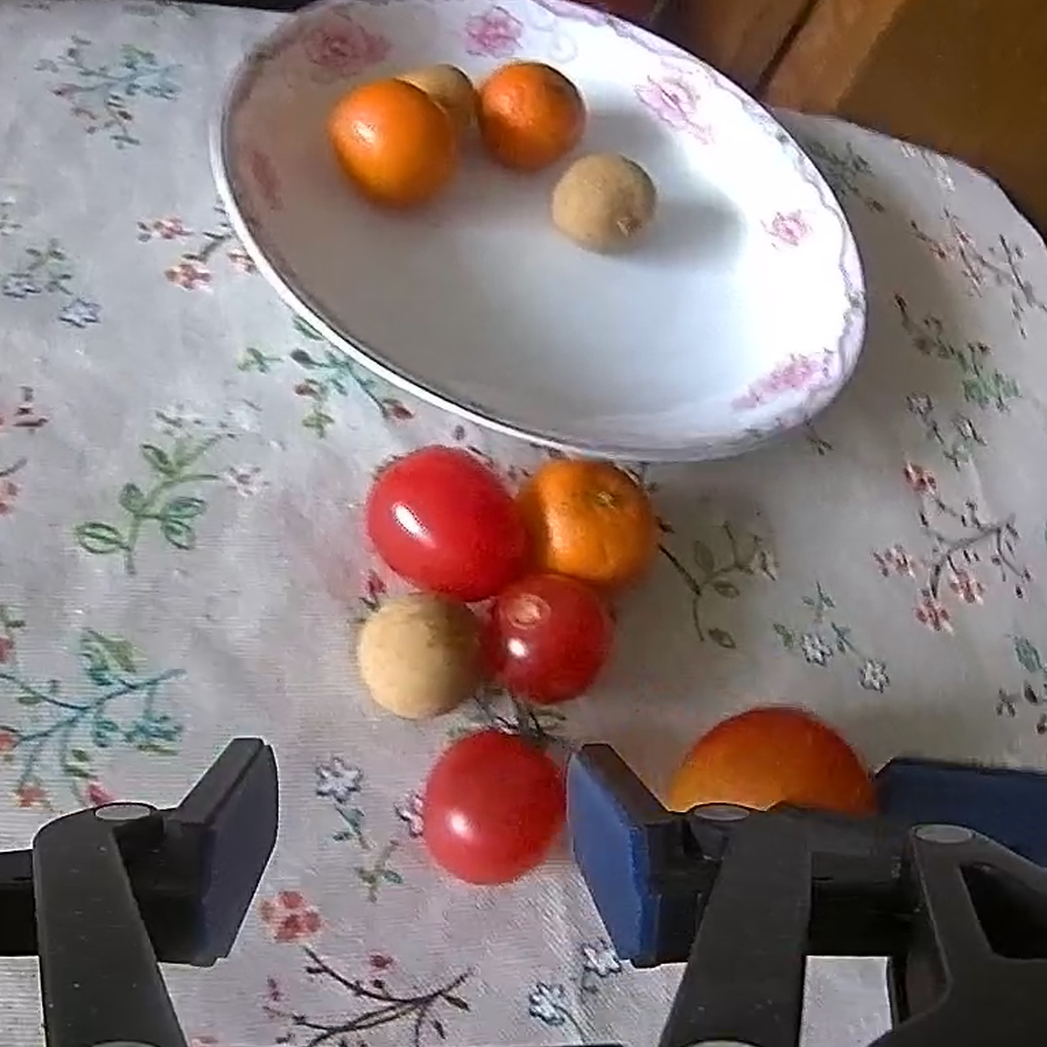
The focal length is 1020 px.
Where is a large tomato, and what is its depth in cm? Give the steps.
Position in the image: (442, 518)
Edges: (388, 467), (505, 584)
Span in pixels = √((505 − 388)² + (584 − 467)²) = 165 px
True span ≈ 3.5 cm
Distance = focal length × true span / span in pixels = 1020 × 3.5 / 165 = 21.6 cm
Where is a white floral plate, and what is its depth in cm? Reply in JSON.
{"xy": [707, 339], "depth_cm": 27.9}
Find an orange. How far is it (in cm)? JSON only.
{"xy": [389, 135], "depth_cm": 25.6}
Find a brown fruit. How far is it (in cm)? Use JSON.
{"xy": [602, 198], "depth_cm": 26.9}
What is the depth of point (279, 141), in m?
0.262
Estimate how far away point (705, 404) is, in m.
0.259
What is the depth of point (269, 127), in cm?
25.9
